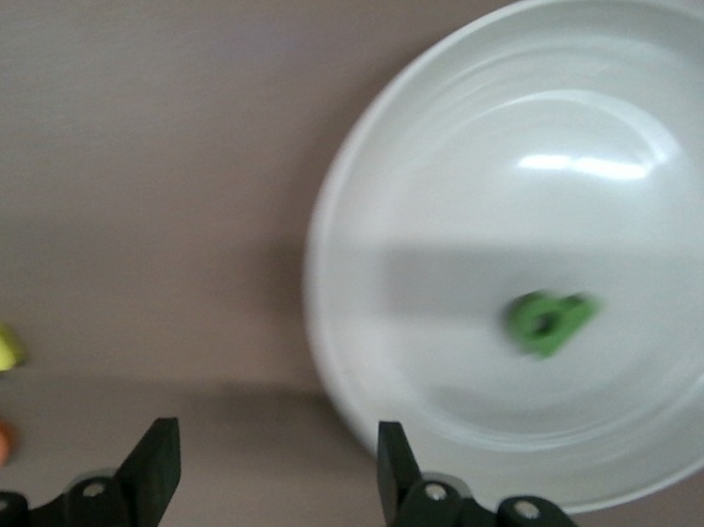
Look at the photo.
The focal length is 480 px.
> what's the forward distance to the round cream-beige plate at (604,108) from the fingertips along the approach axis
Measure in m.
That'd be 0.030 m.
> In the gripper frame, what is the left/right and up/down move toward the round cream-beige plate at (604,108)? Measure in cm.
You'd move 12.3 cm right and 11.8 cm up.
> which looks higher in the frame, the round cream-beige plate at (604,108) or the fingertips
In the frame, the round cream-beige plate at (604,108) appears higher than the fingertips.
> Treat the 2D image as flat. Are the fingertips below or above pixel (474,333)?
The fingertips appear below pixel (474,333) in the 2D image.
